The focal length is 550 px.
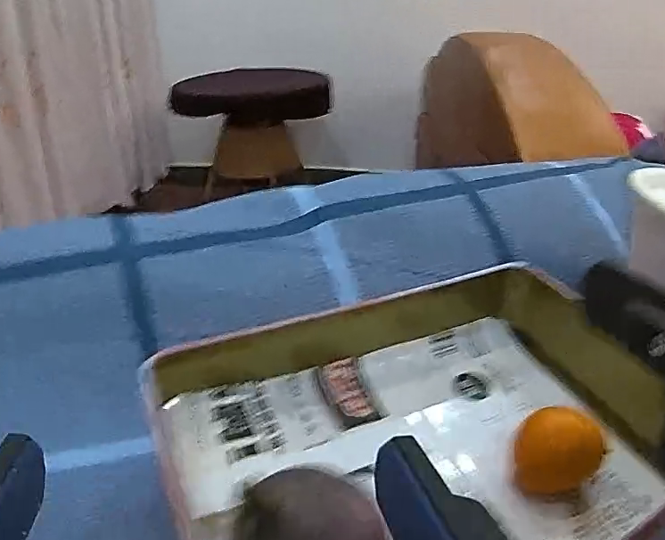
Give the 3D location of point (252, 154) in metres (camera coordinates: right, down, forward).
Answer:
(-0.287, -0.431, 2.003)

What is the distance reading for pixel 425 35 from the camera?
2.227 metres

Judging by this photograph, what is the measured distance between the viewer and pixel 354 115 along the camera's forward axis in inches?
96.59

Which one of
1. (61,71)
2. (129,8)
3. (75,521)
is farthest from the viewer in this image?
(129,8)

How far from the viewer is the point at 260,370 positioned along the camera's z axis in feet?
0.774

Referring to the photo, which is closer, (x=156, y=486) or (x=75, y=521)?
(x=75, y=521)

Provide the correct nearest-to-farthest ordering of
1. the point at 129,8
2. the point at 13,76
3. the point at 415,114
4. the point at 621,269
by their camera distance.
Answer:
the point at 621,269 → the point at 13,76 → the point at 129,8 → the point at 415,114

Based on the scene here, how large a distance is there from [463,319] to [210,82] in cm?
193.0

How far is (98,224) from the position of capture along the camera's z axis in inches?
10.95

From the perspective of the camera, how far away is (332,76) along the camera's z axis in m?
2.363

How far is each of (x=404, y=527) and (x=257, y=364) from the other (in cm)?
14.3

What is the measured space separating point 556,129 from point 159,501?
112.7 centimetres

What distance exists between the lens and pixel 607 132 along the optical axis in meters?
1.078

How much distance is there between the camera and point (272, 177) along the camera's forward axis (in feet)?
6.779

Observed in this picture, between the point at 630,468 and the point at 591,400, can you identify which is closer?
the point at 630,468

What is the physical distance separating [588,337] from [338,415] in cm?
12.6

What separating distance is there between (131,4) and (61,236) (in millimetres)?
2160

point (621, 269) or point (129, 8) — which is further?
point (129, 8)

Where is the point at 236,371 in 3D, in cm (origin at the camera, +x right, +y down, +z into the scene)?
(-4.1, 4.3, 23.0)

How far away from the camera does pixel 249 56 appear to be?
92.18 inches

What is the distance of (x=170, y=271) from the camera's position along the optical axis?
10.51 inches

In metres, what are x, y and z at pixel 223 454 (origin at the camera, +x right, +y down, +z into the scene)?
(-0.043, 0.075, 0.212)

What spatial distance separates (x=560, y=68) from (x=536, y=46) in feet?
0.375
